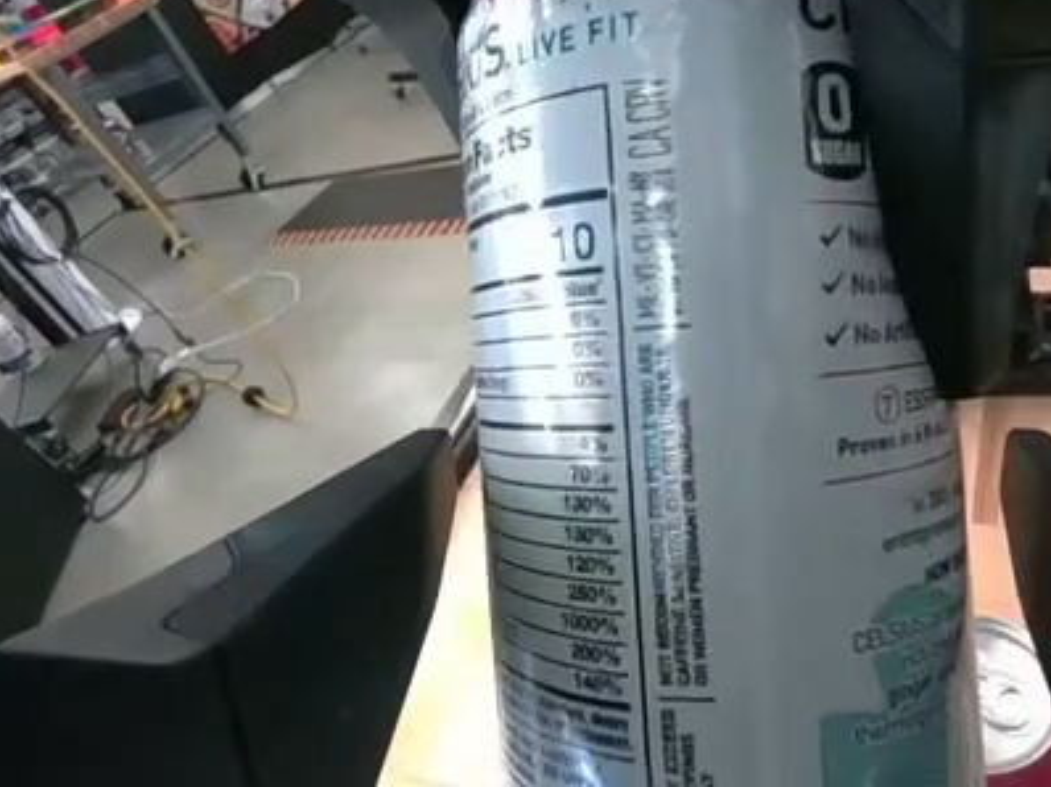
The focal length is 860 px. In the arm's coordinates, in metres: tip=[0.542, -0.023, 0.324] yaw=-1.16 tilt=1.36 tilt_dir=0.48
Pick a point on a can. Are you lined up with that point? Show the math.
Can: at (724, 468)
Where the gripper would land if it went straight down: (715, 468)
Offset right in the image ≈ 0.004 m
Offset up in the image ≈ -0.020 m
Image right, in the arm's axes = (cos(yaw), sin(yaw)) = (cos(-1.16), sin(-1.16)) = (0.399, -0.917)
Image up, in the arm's axes = (-sin(yaw), cos(yaw)) = (0.917, 0.399)
Move = offset right · image right + offset up · image up = 0.004 · (0.399, -0.917) + (-0.020) · (0.917, 0.399) = (-0.017, -0.012) m
Target = tip + move = (0.542, -0.023) + (-0.017, -0.012) = (0.525, -0.035) m
Length of the move = √((-0.017)² + (-0.012)²) = 0.021 m
Lined up (within 0.02 m)? 0.021 ≥ 0.02, so no
